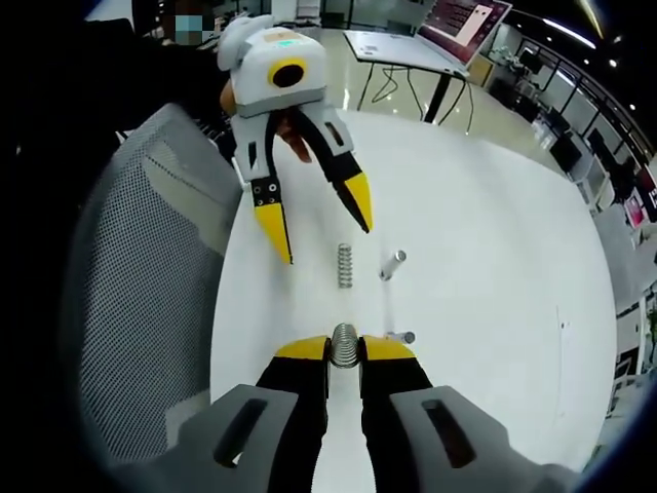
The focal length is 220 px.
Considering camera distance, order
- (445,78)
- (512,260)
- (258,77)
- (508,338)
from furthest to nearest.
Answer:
1. (445,78)
2. (512,260)
3. (508,338)
4. (258,77)

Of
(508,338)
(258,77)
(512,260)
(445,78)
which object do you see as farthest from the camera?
(445,78)

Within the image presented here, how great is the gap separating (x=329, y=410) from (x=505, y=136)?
10.297ft

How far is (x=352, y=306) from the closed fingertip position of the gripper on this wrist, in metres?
0.112

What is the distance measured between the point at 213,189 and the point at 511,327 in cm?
47.7

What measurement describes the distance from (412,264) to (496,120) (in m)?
3.297

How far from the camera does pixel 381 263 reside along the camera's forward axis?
0.861 feet

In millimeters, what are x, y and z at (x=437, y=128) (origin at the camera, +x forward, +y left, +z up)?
(424, -238, 270)

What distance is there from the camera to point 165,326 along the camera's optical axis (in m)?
0.172

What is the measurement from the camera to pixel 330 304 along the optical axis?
235 millimetres

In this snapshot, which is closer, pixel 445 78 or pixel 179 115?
pixel 179 115

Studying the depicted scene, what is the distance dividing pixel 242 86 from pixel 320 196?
20.1 cm

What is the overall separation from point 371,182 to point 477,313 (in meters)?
0.248

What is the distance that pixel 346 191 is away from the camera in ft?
0.580

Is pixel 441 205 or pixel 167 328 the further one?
pixel 441 205

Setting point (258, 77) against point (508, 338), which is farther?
point (508, 338)

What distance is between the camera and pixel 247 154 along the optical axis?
0.490 feet

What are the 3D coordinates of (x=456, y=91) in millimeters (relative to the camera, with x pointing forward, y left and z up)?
(2243, -1740, 2205)

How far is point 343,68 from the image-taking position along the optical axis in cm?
212.0

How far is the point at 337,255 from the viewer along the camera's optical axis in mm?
264

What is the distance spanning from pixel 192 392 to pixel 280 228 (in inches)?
9.63

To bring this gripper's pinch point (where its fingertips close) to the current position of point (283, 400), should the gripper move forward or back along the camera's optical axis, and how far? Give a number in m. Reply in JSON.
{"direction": "back", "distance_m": 0.074}

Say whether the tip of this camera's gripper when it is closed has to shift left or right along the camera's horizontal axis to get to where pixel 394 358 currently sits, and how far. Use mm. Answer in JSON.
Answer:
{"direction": "right", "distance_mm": 20}

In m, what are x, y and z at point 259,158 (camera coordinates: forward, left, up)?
(0.152, 0.060, 0.065)

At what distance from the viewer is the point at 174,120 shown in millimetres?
175

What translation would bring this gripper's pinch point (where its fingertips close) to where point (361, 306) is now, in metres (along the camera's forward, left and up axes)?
(0.111, -0.024, -0.010)

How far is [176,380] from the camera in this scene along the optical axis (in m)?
0.161
